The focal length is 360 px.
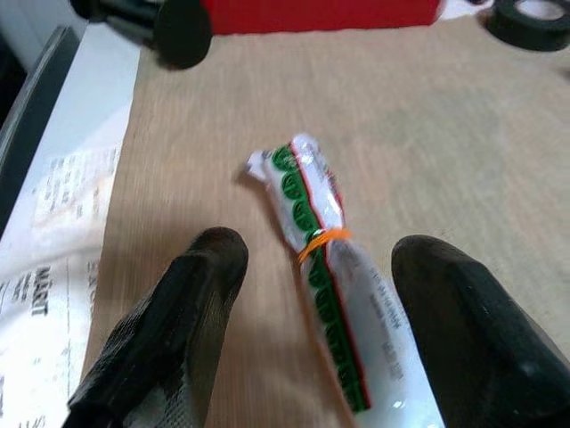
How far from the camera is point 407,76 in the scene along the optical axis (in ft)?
0.883

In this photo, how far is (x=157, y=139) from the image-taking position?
0.741ft

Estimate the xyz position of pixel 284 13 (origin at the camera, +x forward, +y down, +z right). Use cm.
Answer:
(28.3, -15.8, -0.3)

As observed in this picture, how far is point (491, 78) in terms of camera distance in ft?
0.882

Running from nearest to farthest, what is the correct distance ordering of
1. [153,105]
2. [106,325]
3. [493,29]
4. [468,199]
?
[106,325] → [468,199] → [153,105] → [493,29]

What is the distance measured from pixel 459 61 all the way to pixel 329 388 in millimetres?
261

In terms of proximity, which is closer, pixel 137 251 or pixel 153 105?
pixel 137 251

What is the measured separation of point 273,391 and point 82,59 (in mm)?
285

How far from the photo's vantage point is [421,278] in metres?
0.086

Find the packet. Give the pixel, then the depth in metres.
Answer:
[326,268], 0.149 metres

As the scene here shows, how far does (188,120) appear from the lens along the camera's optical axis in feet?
0.777

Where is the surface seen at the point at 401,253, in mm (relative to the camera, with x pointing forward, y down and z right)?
(103, 11, 32)

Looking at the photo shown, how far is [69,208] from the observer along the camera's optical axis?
0.633ft

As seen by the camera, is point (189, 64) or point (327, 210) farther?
point (189, 64)

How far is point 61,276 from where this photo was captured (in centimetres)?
16.7

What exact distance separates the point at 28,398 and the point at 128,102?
18.4cm

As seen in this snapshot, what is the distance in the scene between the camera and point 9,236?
184mm

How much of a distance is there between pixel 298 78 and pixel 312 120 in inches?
1.87
